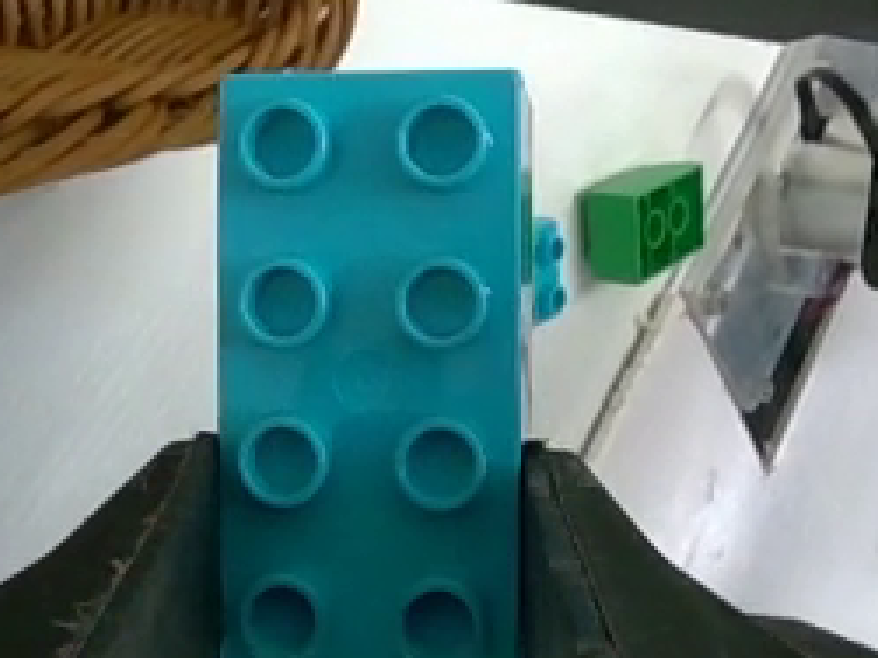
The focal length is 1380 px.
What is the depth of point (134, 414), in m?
0.324
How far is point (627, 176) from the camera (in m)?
0.474
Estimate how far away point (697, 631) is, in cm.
9.2
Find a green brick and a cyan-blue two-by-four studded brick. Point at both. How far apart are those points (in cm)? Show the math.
Green brick: pixel (638, 215), depth ~ 45.7 cm
Cyan-blue two-by-four studded brick: pixel (372, 183), depth ~ 14.2 cm
Gap in the image plane ~ 7.6 cm
Depth gap = 45.7 - 14.2 = 31.5 cm
Total distance = sqrt(gap in the image plane**2 + depth gap**2) = sqrt(7.6**2 + 31.5**2) = 32.4 cm
